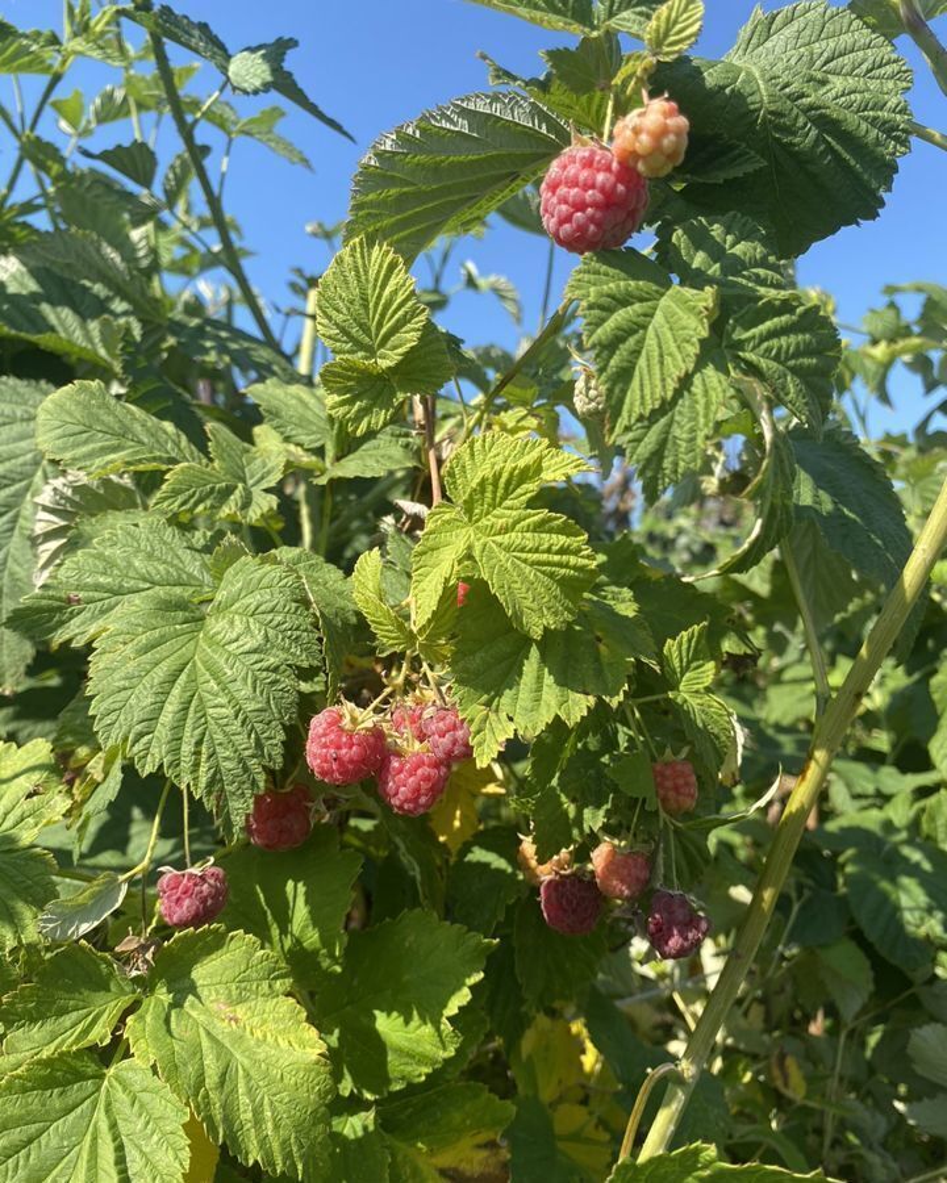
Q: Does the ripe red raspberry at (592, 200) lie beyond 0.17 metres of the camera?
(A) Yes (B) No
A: (A) Yes
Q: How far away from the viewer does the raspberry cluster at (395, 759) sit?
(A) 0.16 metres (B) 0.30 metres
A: (B) 0.30 metres
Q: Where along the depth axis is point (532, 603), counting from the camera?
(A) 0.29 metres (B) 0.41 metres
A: (A) 0.29 metres
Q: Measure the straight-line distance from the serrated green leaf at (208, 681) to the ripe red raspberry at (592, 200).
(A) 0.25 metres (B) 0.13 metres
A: (B) 0.13 metres
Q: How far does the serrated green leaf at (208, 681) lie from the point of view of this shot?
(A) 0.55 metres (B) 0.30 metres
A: (B) 0.30 metres
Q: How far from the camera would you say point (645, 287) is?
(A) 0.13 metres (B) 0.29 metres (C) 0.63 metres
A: (B) 0.29 metres
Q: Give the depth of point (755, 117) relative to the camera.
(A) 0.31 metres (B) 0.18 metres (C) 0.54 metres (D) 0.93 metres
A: (A) 0.31 metres
